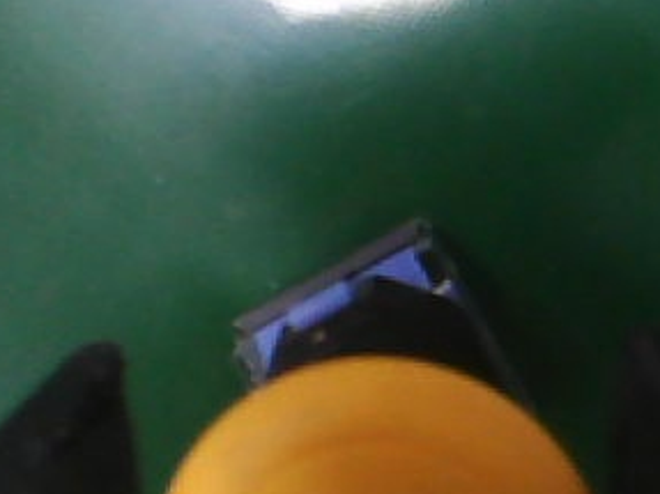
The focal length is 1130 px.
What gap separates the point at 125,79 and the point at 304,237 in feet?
0.114

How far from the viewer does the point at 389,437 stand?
0.321 ft

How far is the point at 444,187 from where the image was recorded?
0.164 meters

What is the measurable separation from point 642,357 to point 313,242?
0.060 m

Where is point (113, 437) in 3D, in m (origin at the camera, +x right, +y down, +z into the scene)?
(-0.022, 0.019, 0.121)

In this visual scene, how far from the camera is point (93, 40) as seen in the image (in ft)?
0.536

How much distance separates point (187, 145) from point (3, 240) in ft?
0.100

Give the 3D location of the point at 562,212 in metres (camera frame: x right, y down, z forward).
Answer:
(0.034, -0.005, 0.164)

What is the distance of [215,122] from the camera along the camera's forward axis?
0.164m

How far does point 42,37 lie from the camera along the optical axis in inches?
6.45

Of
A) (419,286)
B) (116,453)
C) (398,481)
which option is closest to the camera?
(398,481)

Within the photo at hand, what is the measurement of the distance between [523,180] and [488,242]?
0.034ft

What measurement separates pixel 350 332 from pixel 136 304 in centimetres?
4.9

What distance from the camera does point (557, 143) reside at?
162mm

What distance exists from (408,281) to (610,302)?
31 mm

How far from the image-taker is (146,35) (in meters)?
0.163

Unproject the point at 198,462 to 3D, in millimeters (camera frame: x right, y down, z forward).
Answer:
(-11, 18, 101)

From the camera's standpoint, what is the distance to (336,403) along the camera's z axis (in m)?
0.101

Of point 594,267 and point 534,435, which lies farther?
point 594,267

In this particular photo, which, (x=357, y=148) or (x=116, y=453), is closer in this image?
(x=116, y=453)

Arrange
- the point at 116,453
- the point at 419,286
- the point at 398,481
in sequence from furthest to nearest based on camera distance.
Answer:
the point at 419,286 > the point at 116,453 > the point at 398,481

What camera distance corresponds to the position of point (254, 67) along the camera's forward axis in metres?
0.163

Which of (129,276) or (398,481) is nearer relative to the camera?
(398,481)
